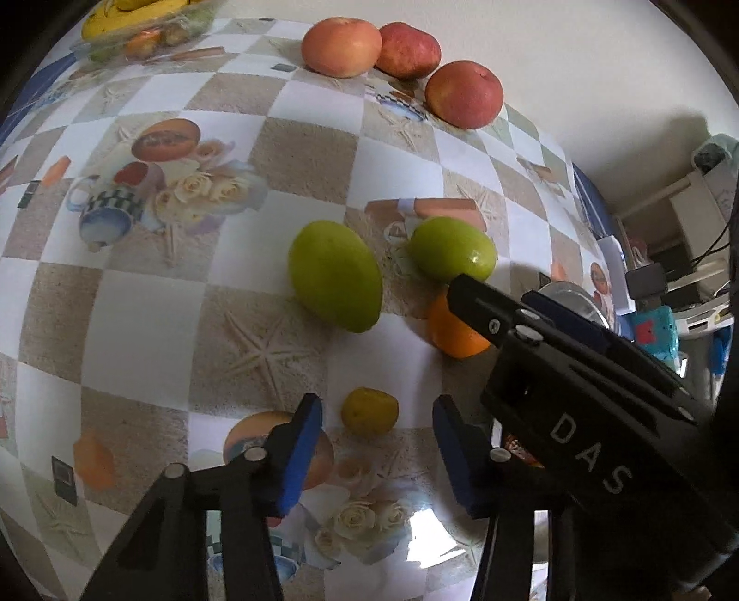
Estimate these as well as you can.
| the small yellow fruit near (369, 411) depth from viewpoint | 4.9 inches |
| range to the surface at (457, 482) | 2.9 inches |
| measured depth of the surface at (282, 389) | 5.0 inches |
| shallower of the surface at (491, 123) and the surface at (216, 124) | the surface at (216, 124) |
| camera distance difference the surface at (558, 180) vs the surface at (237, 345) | 7.5 inches |
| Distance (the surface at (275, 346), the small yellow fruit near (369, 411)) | 2.1 inches |
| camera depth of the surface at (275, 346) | 5.1 inches |
